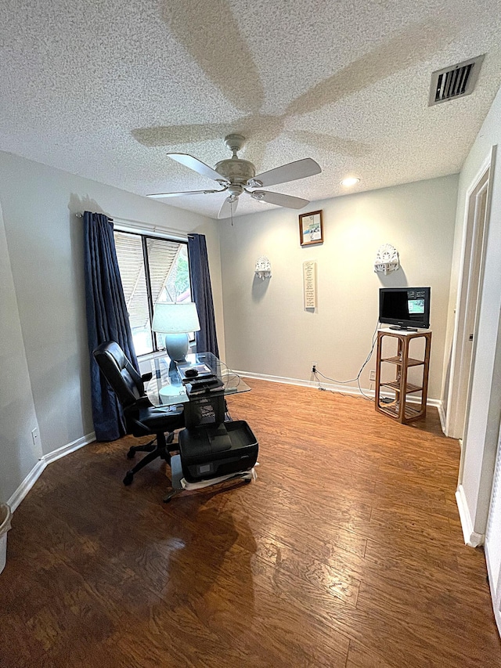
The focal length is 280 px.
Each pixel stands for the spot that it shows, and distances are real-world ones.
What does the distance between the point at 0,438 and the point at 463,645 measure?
8.94ft

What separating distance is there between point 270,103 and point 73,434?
3088mm

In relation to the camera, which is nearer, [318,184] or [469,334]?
[469,334]

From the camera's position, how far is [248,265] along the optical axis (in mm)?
4246

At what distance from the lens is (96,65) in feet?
4.33

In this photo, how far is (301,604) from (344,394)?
2.64 metres

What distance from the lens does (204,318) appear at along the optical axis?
13.1 feet

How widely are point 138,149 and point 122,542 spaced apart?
2.67m

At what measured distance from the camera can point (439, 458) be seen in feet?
7.54

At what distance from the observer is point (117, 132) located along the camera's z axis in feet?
6.23

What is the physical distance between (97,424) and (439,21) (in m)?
3.52

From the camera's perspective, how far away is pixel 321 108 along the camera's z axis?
1.70 meters

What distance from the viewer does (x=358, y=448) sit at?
2.52 metres

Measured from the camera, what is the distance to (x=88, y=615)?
129cm

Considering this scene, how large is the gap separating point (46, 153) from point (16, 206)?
47 cm

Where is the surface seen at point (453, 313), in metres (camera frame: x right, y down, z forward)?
(1.97, -0.20, 2.74)

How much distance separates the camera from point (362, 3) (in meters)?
1.07

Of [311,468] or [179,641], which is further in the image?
[311,468]

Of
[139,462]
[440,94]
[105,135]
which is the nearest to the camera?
[440,94]

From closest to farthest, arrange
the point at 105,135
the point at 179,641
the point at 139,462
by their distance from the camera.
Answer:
the point at 179,641, the point at 105,135, the point at 139,462

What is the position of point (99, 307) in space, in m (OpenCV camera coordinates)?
(-1.44, -0.25, 2.68)

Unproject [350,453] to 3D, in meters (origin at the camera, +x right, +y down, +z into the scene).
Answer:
(0.87, 1.03, 2.45)
